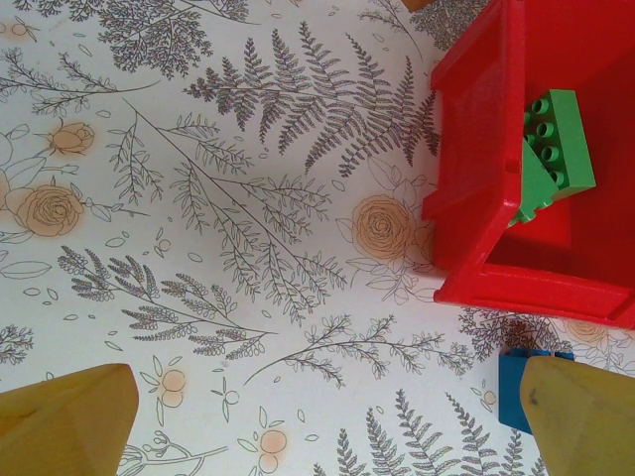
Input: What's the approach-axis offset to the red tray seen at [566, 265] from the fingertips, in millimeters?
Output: 149 millimeters.
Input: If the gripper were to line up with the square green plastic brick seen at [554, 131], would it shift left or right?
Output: Right.
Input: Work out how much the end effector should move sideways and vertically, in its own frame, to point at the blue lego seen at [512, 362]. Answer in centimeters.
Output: Right: 10.7 centimeters; down: 8.7 centimeters.
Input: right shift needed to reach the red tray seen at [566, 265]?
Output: Yes.
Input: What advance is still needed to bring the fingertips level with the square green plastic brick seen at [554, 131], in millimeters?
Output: 171 millimeters.
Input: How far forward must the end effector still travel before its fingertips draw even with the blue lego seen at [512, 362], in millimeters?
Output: 97 millimeters.
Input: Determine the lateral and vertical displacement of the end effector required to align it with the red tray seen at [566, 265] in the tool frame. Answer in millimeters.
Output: Right: 158 millimeters; down: 53 millimeters.
